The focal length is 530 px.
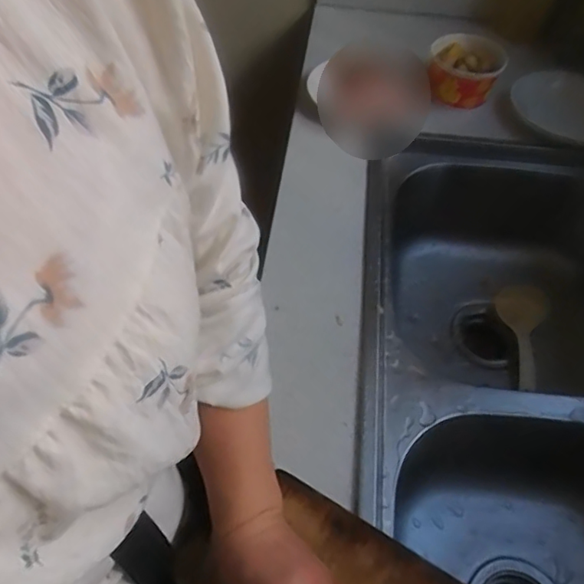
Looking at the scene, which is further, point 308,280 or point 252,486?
point 308,280

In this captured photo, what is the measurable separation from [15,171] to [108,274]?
5.0 centimetres

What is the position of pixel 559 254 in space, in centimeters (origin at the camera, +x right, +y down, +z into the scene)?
(39.9, -5.5, 76.7)

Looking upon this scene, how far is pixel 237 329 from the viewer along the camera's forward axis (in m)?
0.365

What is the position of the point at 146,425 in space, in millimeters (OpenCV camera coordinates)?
(-64, 59, 249)

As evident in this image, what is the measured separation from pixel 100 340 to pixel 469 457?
52.4 centimetres

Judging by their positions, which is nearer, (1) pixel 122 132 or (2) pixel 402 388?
(1) pixel 122 132

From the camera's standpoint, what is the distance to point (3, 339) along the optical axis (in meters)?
0.186

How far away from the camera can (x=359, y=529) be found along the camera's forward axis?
0.423m

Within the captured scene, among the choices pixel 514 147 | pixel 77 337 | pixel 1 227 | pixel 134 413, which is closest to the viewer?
pixel 1 227

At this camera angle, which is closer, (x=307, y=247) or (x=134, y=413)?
(x=134, y=413)

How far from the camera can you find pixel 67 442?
214mm

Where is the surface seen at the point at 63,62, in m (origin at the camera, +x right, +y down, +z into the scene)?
(-0.081, -0.082, 0.191)

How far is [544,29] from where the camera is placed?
937 millimetres

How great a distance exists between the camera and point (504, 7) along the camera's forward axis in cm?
101.4

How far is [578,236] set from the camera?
0.748 meters

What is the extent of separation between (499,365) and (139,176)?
2.082 ft

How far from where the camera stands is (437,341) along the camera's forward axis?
75.9 centimetres

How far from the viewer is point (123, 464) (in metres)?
0.240

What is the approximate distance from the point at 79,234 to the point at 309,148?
0.564 meters

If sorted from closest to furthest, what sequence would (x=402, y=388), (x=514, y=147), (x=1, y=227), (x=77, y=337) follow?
(x=1, y=227) → (x=77, y=337) → (x=402, y=388) → (x=514, y=147)

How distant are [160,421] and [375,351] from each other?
31.4 centimetres

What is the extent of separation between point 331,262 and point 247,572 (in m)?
0.332
